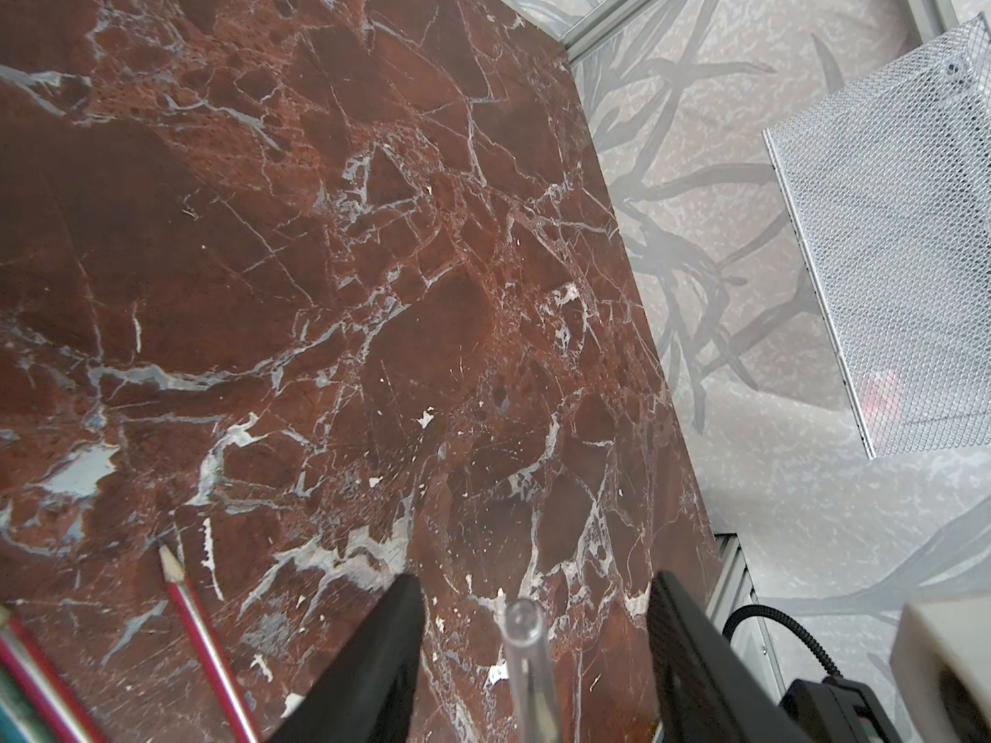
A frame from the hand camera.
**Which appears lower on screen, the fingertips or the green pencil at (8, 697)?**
The green pencil at (8, 697).

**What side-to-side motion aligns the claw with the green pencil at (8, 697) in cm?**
Left: 16.1 centimeters.

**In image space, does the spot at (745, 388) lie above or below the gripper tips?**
Above.

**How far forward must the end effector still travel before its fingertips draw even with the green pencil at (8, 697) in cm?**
Approximately 1.4 centimeters.

